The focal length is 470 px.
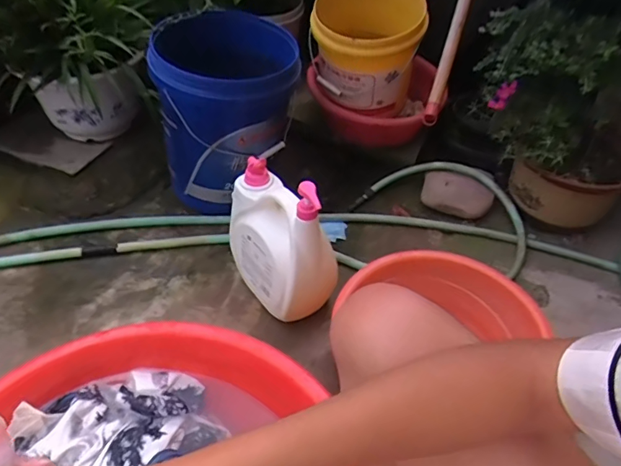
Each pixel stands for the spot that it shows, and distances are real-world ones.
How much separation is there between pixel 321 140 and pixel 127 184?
20.75 inches

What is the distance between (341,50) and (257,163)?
1.202 ft

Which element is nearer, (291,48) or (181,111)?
(181,111)

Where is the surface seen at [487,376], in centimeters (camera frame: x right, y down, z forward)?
(11.2, 9.1, 29.9)

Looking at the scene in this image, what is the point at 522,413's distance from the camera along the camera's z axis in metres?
0.308

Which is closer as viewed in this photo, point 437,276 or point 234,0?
point 437,276

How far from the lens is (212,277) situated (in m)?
1.018

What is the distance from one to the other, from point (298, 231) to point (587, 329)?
61.8 cm

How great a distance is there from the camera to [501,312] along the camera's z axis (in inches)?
34.15

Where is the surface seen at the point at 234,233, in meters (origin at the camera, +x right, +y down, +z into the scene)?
(-0.154, 0.001, 0.960)

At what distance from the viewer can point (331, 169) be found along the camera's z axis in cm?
138.3

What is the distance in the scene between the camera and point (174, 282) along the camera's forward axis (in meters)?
1.014

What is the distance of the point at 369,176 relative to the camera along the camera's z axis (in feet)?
4.427

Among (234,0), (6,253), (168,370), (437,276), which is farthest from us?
(234,0)

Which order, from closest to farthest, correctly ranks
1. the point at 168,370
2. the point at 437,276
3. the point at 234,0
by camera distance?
the point at 168,370 → the point at 437,276 → the point at 234,0

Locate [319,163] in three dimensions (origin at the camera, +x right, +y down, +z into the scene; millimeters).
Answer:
(26, -203, 1379)

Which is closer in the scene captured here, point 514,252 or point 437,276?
point 437,276

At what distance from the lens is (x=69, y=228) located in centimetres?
106.5

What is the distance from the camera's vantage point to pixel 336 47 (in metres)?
1.070

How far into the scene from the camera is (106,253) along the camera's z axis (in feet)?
3.392

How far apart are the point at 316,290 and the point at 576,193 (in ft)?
1.869

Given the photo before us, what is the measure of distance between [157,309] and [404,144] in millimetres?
708

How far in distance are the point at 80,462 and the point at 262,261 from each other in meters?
0.419
